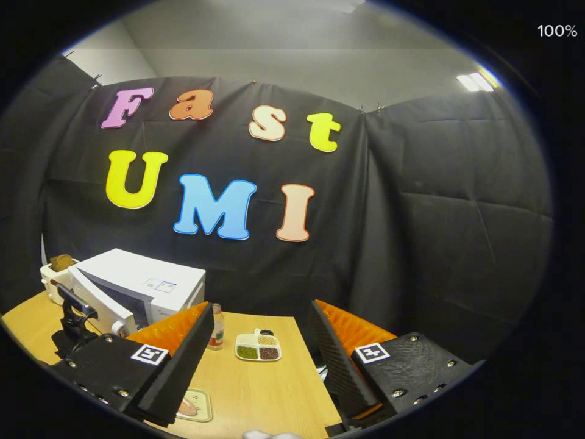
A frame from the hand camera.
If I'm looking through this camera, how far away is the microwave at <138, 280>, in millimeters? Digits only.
392
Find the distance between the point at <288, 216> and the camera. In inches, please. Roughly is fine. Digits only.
35
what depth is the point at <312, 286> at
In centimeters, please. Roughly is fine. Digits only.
93
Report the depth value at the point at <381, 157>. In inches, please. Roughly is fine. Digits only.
34
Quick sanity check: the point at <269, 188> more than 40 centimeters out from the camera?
Yes
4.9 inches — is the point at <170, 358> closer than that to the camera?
Yes
